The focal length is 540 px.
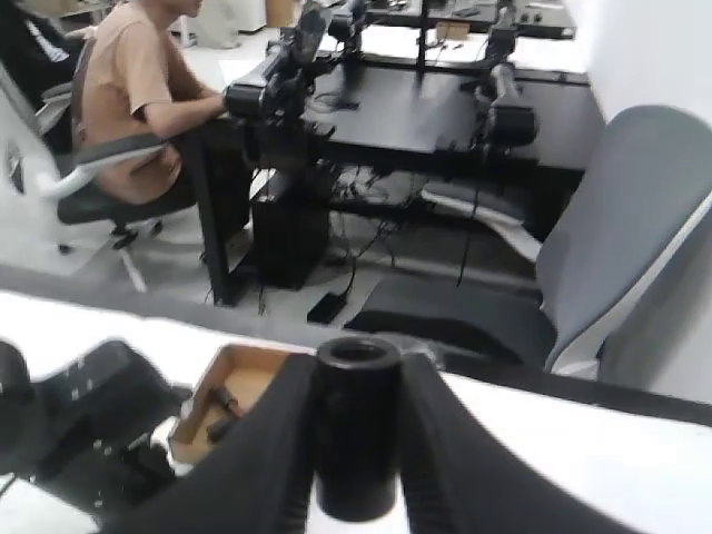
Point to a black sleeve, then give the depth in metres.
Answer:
(356, 435), 0.103 metres

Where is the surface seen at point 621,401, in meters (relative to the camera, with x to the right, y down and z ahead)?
(0.331, 0.198, 0.691)

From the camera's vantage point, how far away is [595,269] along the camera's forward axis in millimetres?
926

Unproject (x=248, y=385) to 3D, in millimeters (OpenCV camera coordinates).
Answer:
(-137, 181, 695)

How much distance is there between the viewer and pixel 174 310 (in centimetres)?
81.9

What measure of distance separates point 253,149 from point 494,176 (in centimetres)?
65.7

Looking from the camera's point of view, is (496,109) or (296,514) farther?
(496,109)

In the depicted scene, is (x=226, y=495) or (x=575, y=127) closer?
(x=226, y=495)

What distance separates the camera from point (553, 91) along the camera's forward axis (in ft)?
6.045

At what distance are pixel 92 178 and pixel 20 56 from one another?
2.328 feet

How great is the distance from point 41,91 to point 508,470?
2285 millimetres

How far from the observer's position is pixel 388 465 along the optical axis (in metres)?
0.107

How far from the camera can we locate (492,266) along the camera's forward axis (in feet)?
7.165

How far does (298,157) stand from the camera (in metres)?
1.490

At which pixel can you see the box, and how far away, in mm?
(239,373), 710 mm

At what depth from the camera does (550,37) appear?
257.7cm

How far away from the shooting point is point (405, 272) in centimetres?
214.6

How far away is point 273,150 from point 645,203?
0.951 metres

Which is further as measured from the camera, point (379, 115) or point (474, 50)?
point (474, 50)
